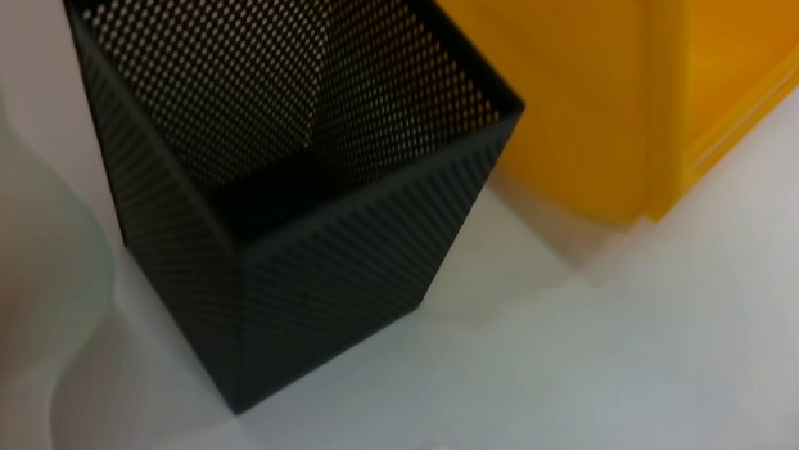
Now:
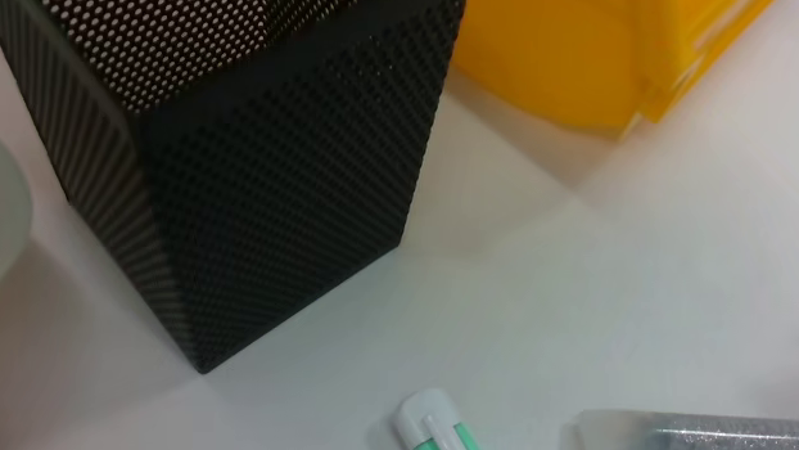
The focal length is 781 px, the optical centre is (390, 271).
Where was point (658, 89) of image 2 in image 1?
[660, 198]
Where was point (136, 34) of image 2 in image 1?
[208, 115]
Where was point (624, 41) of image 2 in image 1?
[635, 155]
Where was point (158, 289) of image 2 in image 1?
[213, 347]
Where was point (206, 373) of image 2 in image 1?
[239, 414]
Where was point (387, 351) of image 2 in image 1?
[401, 407]
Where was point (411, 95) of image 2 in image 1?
[451, 206]
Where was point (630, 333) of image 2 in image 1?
[616, 406]
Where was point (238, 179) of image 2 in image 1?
[303, 277]
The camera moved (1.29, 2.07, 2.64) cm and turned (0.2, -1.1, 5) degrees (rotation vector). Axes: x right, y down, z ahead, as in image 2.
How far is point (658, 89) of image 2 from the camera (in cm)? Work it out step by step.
Match in image 1: (660, 198)
Lens distortion: small
Without the rotation = (660, 198) rotated by (-0.2, 1.1, -5) degrees = (669, 176)
Parallax in y = 176 − 89 = 87 px
Pixels from centre = 176 − 271 = -95 px
Depth = (focal length × move down − pixels from centre × move ahead) ÷ parallax = (781 × 2.07 − (-95) × 2.64) ÷ 87 = (1616.67 − (-250.8)) ÷ 87 = 1867.47 ÷ 87 = 21.5 cm
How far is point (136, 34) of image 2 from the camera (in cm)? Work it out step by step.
Match in image 1: (208, 115)
Lens distortion: small
Without the rotation = (208, 115) rotated by (-0.2, 1.1, -5) degrees = (211, 134)
Parallax in y = 134 − 34 = 100 px
Pixels from centre = 134 − 271 = -137 px
Depth = (focal length × move down − pixels from centre × move ahead) ÷ parallax = (781 × 2.07 − (-137) × 2.64) ÷ 100 = (1616.67 − (-361.68)) ÷ 100 = 1978.35 ÷ 100 = 19.8 cm
